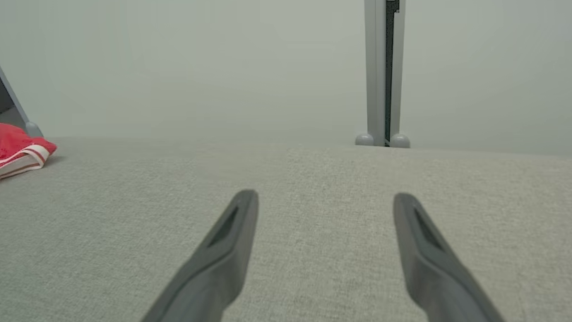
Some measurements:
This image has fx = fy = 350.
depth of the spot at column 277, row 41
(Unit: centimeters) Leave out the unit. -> 66.6
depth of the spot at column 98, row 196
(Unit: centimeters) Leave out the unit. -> 37.0
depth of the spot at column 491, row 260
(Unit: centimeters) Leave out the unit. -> 21.4
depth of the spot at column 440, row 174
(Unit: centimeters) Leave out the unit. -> 32.3
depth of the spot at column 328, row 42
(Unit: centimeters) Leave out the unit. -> 63.1
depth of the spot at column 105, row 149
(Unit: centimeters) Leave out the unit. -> 49.8
